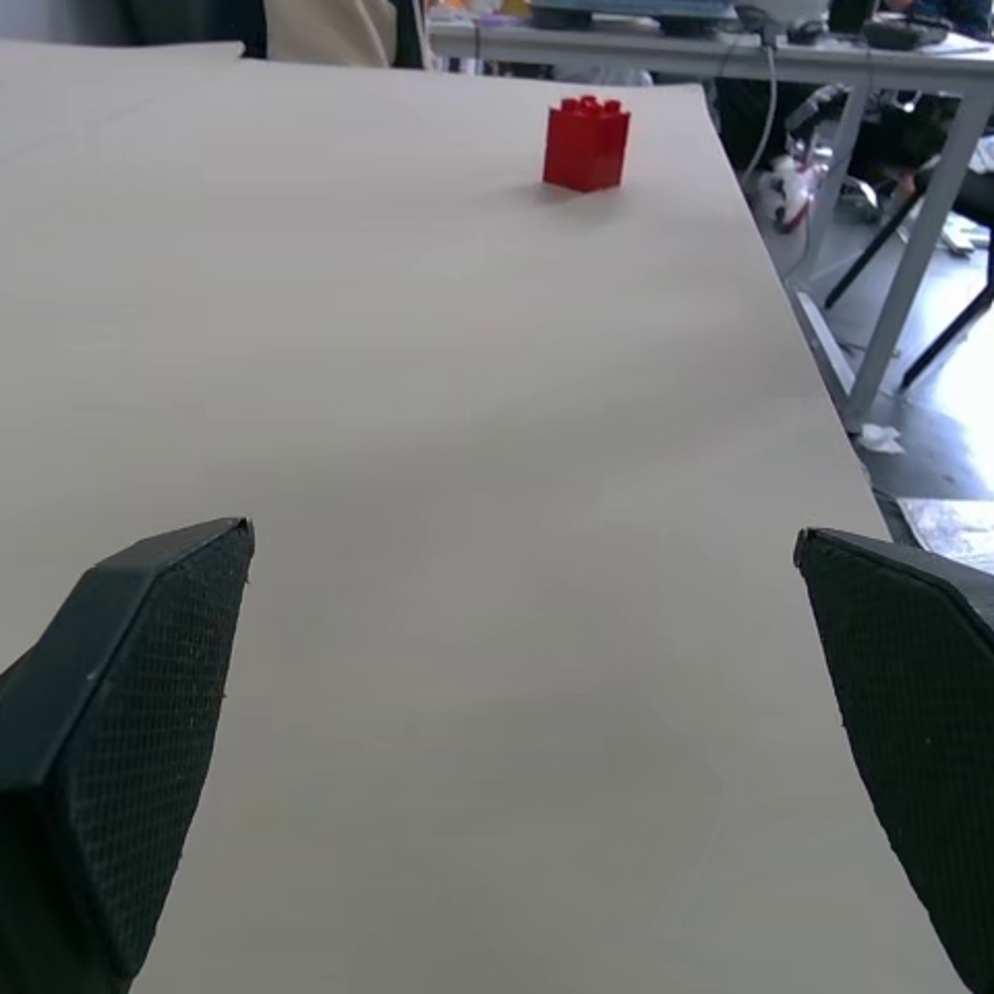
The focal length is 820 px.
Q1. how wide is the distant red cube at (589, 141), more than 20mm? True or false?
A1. true

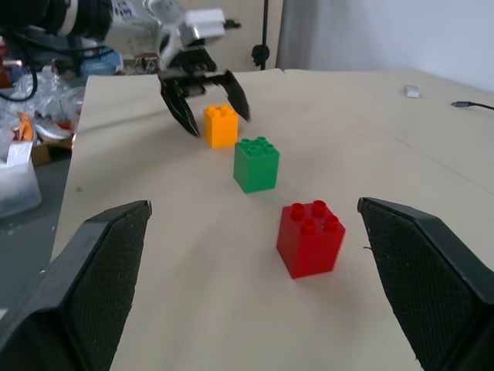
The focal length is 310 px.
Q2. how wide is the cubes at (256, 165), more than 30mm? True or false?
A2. true

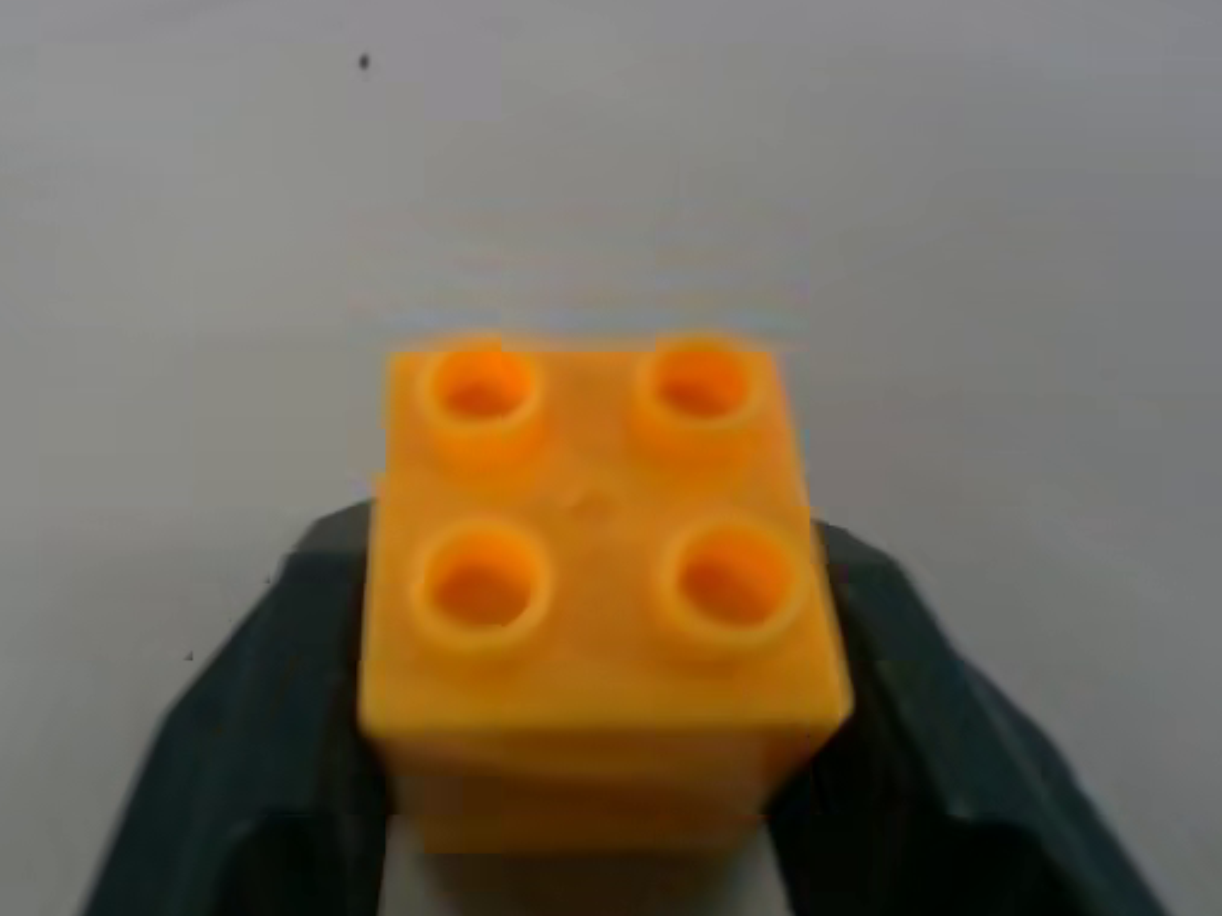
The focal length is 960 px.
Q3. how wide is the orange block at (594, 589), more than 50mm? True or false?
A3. false

